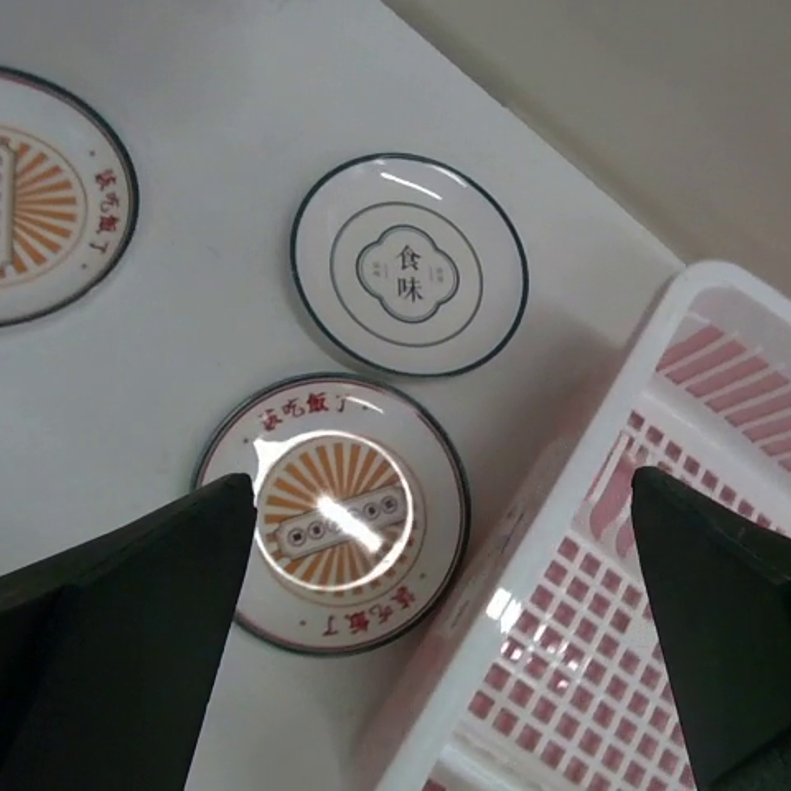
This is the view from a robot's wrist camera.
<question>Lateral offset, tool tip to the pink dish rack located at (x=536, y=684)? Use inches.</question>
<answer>2.1 in to the right.</answer>
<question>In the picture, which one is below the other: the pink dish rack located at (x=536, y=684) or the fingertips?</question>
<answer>The pink dish rack located at (x=536, y=684).</answer>
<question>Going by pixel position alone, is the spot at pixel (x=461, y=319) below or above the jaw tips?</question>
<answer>Above.</answer>
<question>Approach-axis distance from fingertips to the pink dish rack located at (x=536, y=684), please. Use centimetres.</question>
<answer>4.9 cm.</answer>
